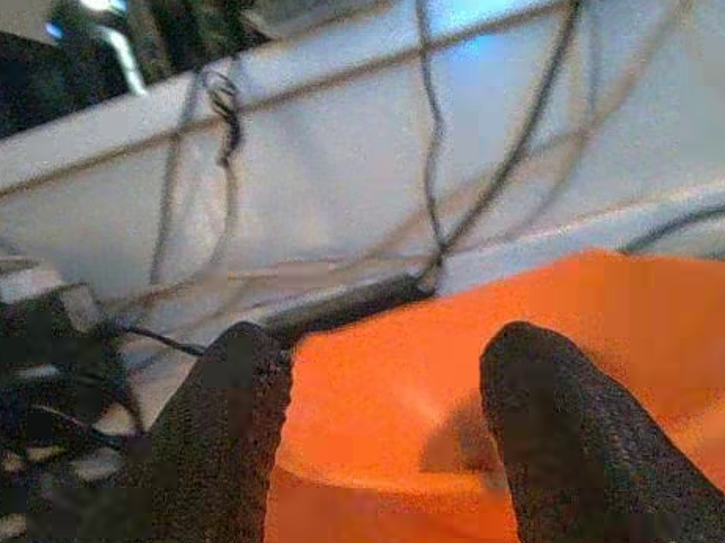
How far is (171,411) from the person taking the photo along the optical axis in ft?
0.25

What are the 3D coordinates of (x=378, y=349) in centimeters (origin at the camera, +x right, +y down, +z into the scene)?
(0.8, 3.7, 29.5)

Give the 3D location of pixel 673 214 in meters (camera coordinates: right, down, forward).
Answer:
(0.242, -0.044, 0.504)

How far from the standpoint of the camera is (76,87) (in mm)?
580

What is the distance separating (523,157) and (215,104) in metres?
0.24

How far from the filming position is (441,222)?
51.4 cm

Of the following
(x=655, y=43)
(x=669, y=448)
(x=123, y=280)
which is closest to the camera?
(x=669, y=448)

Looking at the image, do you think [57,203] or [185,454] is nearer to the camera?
[185,454]

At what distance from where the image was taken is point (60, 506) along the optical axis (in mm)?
305

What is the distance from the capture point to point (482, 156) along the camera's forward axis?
0.51 meters

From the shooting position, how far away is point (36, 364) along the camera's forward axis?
467 millimetres

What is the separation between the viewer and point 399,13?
484mm

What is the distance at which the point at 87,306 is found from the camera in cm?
51.2

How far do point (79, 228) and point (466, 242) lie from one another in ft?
1.12

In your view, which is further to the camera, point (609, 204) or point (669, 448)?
point (609, 204)

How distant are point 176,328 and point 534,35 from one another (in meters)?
0.38

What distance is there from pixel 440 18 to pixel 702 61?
19.6 centimetres

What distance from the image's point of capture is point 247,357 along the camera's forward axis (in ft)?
0.29

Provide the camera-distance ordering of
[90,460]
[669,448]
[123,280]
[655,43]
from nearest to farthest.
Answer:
[669,448] → [90,460] → [655,43] → [123,280]

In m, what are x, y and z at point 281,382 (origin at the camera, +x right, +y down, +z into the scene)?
(-0.012, 0.017, 0.094)

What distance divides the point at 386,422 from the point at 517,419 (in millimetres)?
185

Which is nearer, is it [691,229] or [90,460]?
[90,460]

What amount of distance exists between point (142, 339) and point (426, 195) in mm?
273
